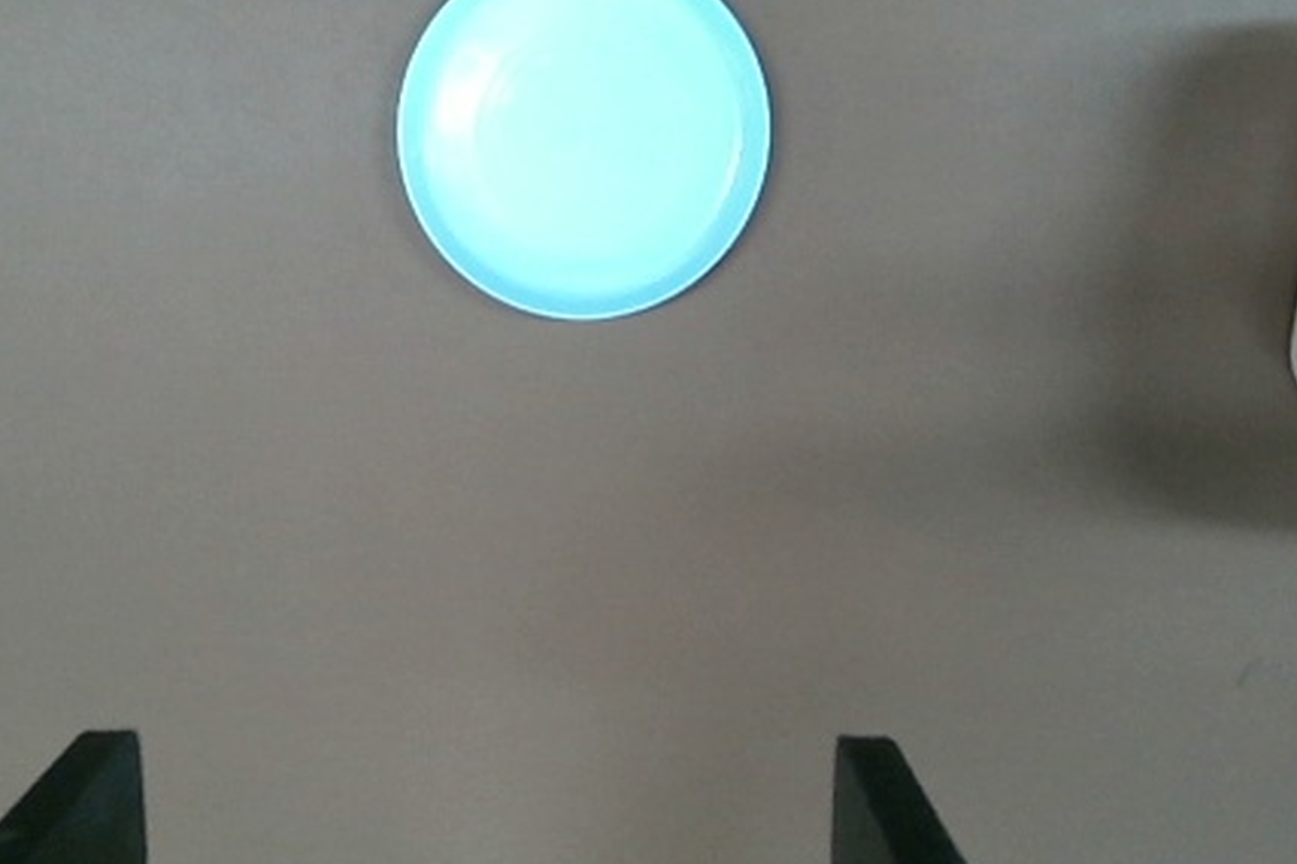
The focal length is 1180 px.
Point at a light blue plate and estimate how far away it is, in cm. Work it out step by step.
Location: (583, 119)
Edges: (398, 130), (768, 130)
Apparent size = 768 − 398 = 370 px
True size ≈ 18.5 cm
Distance = focal length × true size ÷ apparent size = 1180 × 18.5 ÷ 370 = 59.0 cm
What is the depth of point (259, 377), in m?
0.63
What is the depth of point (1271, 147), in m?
0.58
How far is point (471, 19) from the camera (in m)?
0.59
